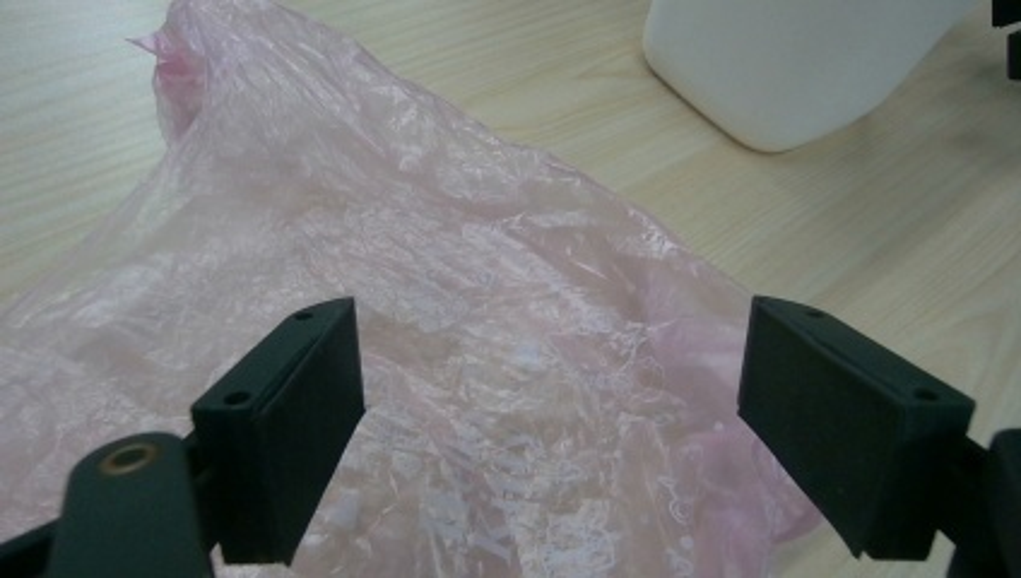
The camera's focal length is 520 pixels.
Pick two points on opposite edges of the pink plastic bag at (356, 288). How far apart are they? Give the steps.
Actual size ≈ 24.1 cm
Edge pixels: (42, 286), (740, 291)
Apparent size = √((740 - 42)² + (291 - 286)²) = 698 px
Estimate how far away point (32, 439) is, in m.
0.144
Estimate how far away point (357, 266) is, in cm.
18.7
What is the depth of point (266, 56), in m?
0.240
